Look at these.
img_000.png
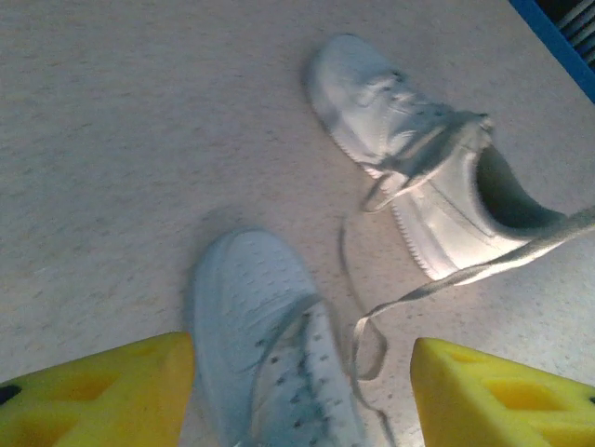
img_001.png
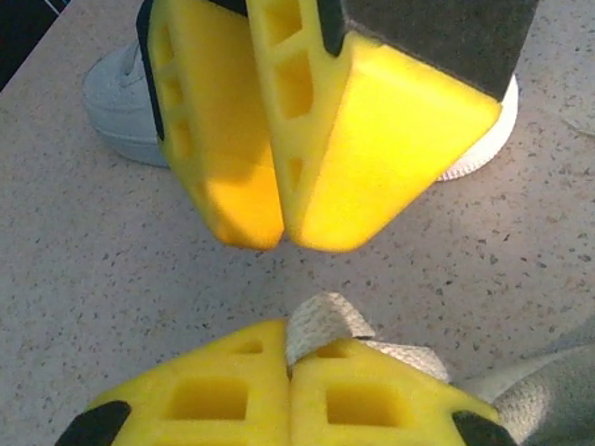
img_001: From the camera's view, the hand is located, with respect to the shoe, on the right.
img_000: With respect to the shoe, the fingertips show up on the left side of the frame.
